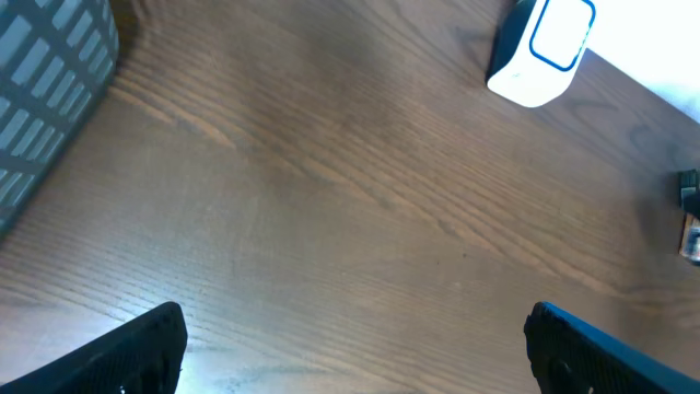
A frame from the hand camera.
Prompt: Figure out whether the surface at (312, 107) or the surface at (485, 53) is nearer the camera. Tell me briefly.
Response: Going with the surface at (312, 107).

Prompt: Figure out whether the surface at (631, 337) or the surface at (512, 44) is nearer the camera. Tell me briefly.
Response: Going with the surface at (512, 44).

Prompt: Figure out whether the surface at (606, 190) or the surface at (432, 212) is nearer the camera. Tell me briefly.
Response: Going with the surface at (432, 212).

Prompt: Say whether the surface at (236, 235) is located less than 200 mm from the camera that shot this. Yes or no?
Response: no

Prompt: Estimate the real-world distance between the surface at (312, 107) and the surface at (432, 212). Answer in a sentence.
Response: It's about 185 mm.

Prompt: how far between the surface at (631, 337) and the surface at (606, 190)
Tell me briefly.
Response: 219 mm or so.

